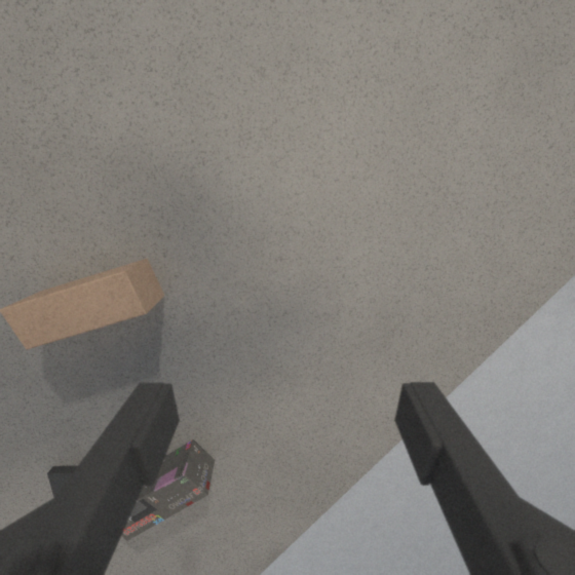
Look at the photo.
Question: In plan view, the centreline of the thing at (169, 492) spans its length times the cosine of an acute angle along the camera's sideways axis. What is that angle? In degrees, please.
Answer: 34

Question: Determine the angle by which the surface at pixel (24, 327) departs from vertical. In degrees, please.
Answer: 90

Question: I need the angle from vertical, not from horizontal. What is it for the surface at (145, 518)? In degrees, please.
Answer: 90

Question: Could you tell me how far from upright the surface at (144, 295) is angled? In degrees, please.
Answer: 0

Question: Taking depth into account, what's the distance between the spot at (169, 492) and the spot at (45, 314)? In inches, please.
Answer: 6.1

